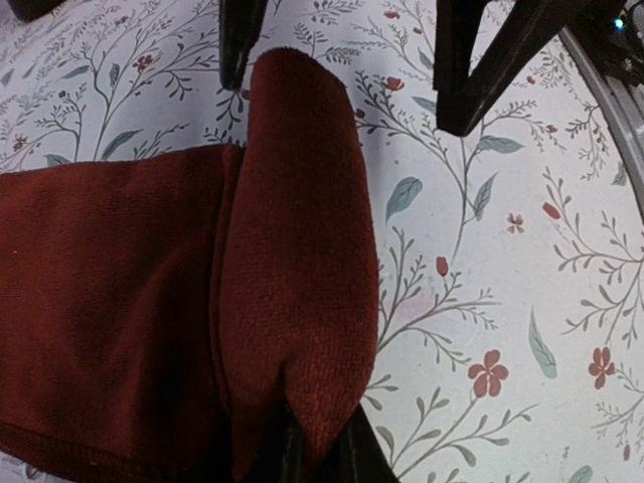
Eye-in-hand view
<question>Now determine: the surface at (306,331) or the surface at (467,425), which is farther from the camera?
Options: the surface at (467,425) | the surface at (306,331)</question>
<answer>the surface at (467,425)</answer>
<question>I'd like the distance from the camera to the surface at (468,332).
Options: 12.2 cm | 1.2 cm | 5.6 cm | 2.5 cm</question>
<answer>12.2 cm</answer>
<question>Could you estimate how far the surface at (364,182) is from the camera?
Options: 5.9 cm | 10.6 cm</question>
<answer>10.6 cm</answer>
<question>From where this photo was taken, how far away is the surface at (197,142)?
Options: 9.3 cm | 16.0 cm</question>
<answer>16.0 cm</answer>
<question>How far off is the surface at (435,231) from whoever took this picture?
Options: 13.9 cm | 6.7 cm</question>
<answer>13.9 cm</answer>
